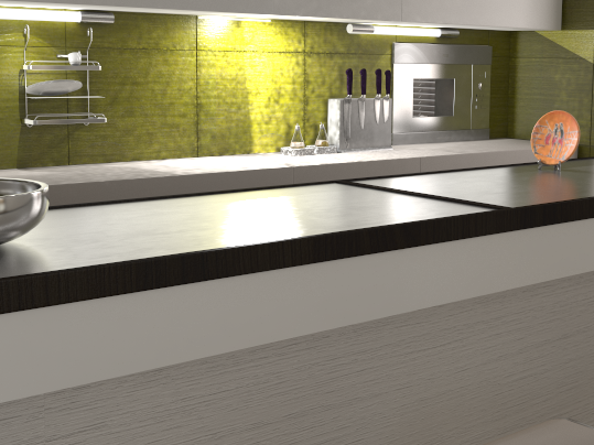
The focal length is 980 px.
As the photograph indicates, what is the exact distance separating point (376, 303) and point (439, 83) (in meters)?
2.72

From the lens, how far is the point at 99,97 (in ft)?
11.7

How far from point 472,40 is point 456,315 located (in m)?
2.51

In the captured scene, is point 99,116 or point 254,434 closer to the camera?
point 254,434

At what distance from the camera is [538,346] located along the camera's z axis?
273 centimetres

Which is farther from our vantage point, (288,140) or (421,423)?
(288,140)

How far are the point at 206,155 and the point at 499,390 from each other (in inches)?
66.5

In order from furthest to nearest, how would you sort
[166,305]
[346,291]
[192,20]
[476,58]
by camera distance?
[476,58] > [192,20] > [346,291] > [166,305]

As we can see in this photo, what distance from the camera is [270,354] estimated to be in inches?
84.7

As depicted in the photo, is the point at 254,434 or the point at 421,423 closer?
the point at 254,434

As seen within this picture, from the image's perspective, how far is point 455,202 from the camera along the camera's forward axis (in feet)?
7.85

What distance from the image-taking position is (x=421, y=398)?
8.08 ft

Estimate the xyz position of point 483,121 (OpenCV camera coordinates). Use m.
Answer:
(0.93, -0.50, 4.80)

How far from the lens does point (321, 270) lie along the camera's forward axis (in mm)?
1938

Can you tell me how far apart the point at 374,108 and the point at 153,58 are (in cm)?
100

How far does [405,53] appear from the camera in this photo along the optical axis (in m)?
4.42

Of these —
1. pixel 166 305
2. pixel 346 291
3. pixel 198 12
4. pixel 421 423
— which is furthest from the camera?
pixel 198 12

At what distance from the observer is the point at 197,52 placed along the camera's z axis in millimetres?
3792

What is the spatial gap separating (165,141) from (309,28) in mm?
815

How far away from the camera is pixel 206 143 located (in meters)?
3.87

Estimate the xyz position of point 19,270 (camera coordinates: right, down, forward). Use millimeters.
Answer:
(-446, 76, 1638)

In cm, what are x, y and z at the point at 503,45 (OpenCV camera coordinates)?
(104, -89, 484)

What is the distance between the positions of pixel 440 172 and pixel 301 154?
3.38 ft
